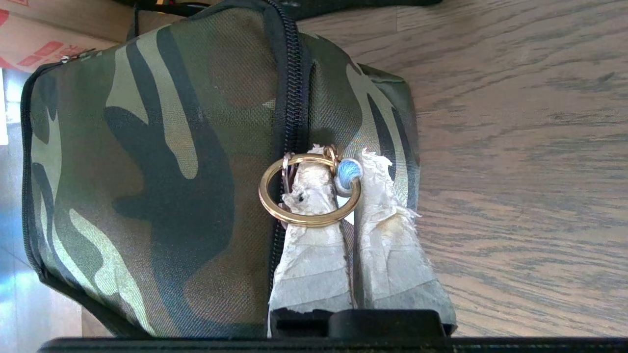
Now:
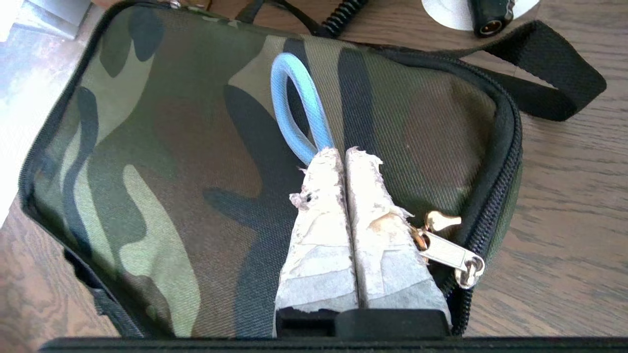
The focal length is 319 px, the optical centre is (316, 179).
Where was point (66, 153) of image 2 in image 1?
[42, 221]
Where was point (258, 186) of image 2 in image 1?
[144, 181]
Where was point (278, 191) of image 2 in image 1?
[155, 178]
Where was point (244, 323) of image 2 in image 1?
[170, 299]
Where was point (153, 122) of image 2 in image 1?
[74, 166]
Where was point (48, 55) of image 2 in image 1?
hidden
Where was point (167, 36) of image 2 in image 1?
[61, 89]
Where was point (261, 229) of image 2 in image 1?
[155, 216]
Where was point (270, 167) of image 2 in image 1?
[146, 161]
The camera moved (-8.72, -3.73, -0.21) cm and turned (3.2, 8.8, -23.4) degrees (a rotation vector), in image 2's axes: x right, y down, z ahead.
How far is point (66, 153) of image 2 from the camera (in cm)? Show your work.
In image 1: (42, 221)
Lens distortion: small
Corrected for the turn = (42, 221) rotated by (-3.2, -8.8, 23.4) degrees = (-52, 105)
Shift in x = -52 - 66 = -118 px
Pixels from centre = -52 - 316 = -368 px
Depth = (focal length * move right - pixels from centre * move ahead) / shift = (319 * (-8.72) - (-368) * (-0.21)) / (-118) = (-2781.68 - 77.28) / (-118) = -2858.96 / (-118) = 24.2 cm
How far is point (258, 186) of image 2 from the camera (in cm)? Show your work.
In image 1: (144, 181)
Lens distortion: small
Corrected for the turn = (144, 181) rotated by (-3.2, -8.8, 23.4) degrees = (88, 114)
Shift in x = 88 - 258 = -170 px
Pixels from centre = 88 - 316 = -228 px
Depth = (focal length * move right - pixels from centre * move ahead) / shift = (319 * (-8.72) - (-228) * (-0.21)) / (-170) = (-2781.68 - 47.88) / (-170) = -2829.56 / (-170) = 16.6 cm
